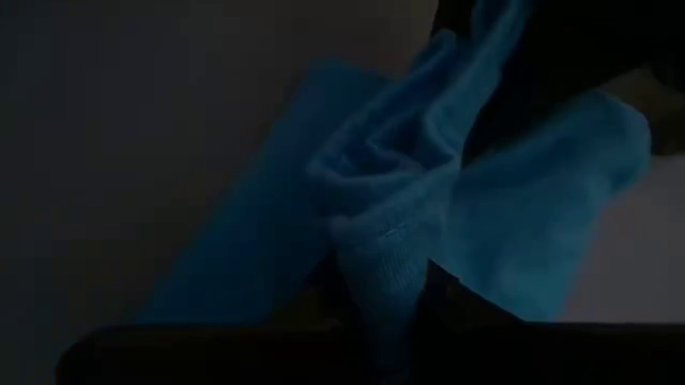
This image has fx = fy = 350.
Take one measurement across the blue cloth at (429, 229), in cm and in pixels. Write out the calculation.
True size ~ 15.5 cm
Endpoints: (280, 123), (552, 317)
Size in the image = sqrt((552 - 280)**2 + (317 - 123)**2) = 334 px
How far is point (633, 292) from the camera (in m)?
0.199
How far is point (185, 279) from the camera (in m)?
0.119
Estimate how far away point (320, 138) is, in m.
0.140
